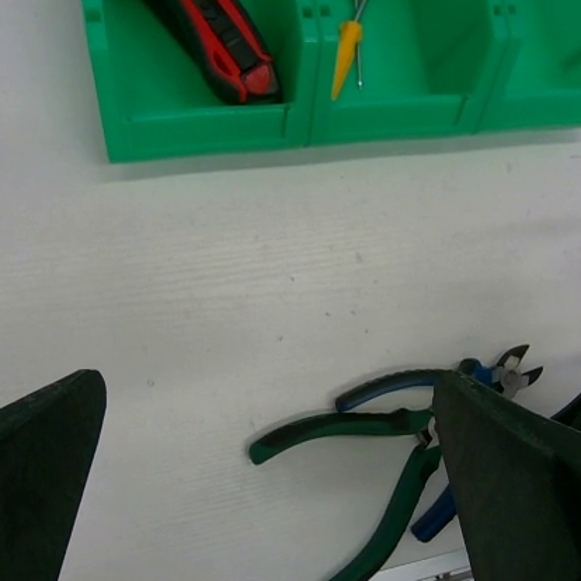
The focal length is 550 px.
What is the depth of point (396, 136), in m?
0.361
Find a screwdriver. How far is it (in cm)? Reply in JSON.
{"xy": [351, 31], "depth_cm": 36.6}
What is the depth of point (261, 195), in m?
0.357
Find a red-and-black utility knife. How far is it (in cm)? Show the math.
Pixel: (198, 7)
Edge pixels: (188, 51), (243, 8)
Span in the image = sqrt((243 - 188)^2 + (51 - 8)^2) = 70 px
True span: about 3.9 cm
Depth = focal length * true span / span in the image = 550 * 3.9 / 70 = 30.6 cm
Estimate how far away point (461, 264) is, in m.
0.392
